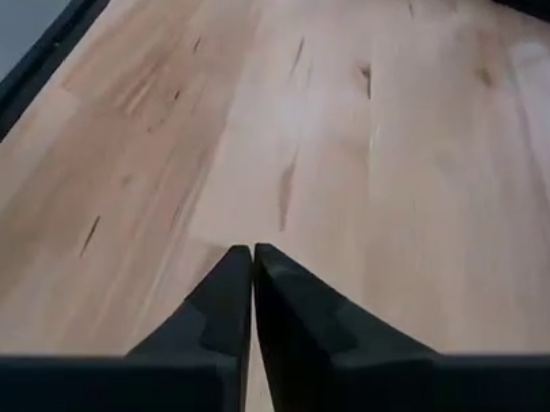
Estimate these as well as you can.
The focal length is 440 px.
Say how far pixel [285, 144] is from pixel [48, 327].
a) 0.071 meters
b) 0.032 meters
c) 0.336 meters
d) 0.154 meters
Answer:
d
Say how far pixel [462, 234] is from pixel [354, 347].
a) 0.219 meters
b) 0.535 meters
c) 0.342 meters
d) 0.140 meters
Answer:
a
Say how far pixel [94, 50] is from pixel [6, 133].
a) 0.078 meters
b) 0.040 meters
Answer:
a
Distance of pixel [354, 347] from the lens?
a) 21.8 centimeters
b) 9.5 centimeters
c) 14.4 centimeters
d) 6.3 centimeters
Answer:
d
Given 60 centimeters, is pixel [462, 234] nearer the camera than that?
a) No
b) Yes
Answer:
b
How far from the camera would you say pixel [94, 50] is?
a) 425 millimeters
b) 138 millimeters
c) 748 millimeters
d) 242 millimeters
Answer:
d
